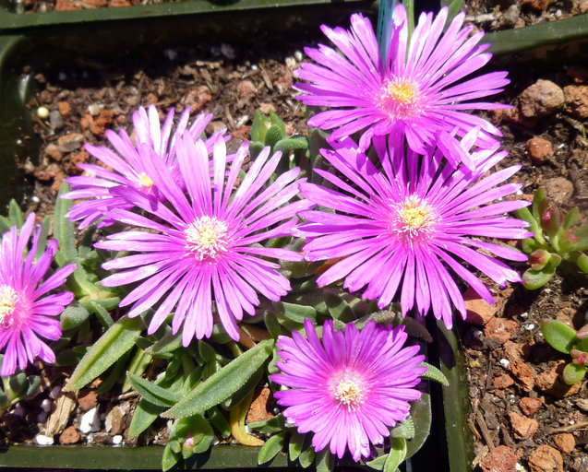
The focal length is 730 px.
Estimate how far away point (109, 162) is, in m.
0.17
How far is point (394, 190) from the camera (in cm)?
14.9
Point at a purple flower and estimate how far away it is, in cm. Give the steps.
Pixel: (412, 225)
Edge pixels: (301, 214), (528, 236)
Span in pixels = √((528 - 301)² + (236 - 214)²) = 228 px
Physical span ≈ 4.5 cm
Distance from the camera = focal length × physical span / span in pixels = 730 × 4.5 / 228 = 14.4 cm
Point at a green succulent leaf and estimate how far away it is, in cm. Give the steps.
Pixel: (222, 383)
Edge pixels: (163, 417), (273, 344)
Span in pixels = √((273 - 163)² + (417 - 344)²) = 132 px
Physical span ≈ 2.7 cm
Distance from the camera = focal length × physical span / span in pixels = 730 × 2.7 / 132 = 14.9 cm
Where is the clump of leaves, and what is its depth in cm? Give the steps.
Pixel: (552, 240)
Edge pixels: (544, 189), (545, 284)
Span in pixels = √((545 - 544)² + (284 - 189)²) = 95 px
Physical span ≈ 2.1 cm
Distance from the camera = focal length × physical span / span in pixels = 730 × 2.1 / 95 = 16.1 cm
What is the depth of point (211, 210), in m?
0.16
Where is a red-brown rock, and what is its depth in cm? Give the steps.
Pixel: (541, 100)
Edge pixels: (520, 108), (562, 91)
Span in pixels = √((562 - 520)² + (108 - 91)²) = 45 px
Physical span ≈ 1.1 cm
Distance from the camera = focal length × physical span / span in pixels = 730 × 1.1 / 45 = 17.8 cm
